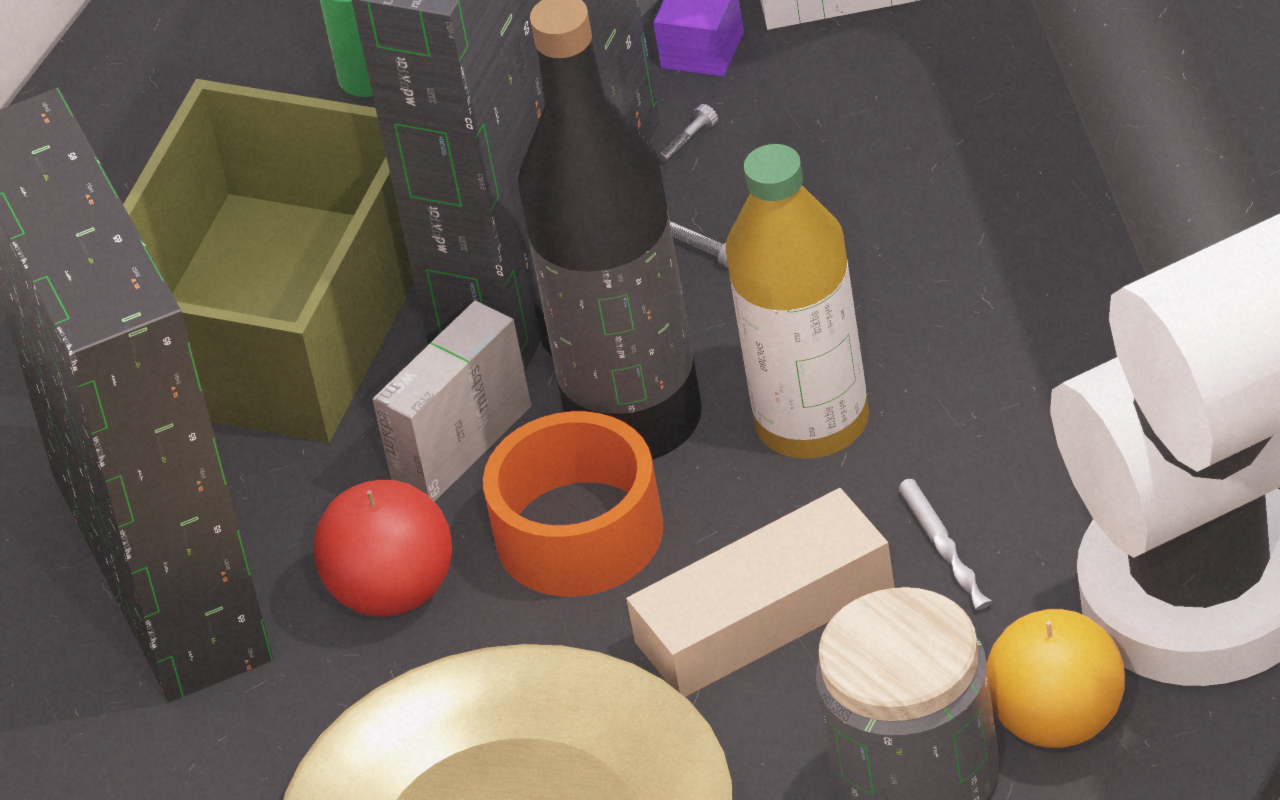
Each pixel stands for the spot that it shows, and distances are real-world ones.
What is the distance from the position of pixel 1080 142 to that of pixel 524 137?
13.53 inches

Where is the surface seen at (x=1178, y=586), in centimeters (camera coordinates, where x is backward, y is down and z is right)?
(-302.9, 9.7, 28.0)

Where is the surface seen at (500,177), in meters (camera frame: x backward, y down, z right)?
(-3.182, -0.121, -0.076)

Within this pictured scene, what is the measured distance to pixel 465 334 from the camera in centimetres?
319.6

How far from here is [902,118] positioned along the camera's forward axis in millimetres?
3373

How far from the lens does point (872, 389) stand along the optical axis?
3226 millimetres

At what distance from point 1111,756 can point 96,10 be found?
2.866 ft

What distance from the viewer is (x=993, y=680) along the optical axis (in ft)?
9.857

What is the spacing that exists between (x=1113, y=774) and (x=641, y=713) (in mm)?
251

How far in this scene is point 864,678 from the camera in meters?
2.942

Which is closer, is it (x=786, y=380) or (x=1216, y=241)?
(x=1216, y=241)

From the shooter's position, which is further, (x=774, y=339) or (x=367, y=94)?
(x=367, y=94)

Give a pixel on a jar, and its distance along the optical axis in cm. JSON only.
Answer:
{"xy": [906, 700], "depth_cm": 292.8}

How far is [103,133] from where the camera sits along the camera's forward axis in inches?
135.93

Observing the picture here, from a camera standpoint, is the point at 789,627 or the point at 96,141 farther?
the point at 96,141

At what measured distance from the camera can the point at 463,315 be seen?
320.6 cm

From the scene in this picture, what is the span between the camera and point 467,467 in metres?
3.222

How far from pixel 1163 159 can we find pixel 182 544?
1.836 ft
